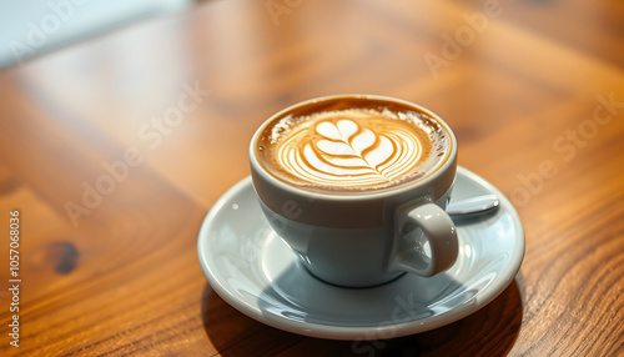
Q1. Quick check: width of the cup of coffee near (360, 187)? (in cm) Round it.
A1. 9 cm

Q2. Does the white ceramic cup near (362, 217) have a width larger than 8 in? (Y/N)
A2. N

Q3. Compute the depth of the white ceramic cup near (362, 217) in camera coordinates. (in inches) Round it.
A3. 20 in

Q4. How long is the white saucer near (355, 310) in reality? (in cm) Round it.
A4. 14 cm

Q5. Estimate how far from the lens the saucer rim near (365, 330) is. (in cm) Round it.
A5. 49 cm

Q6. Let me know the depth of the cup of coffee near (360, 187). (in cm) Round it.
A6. 51 cm

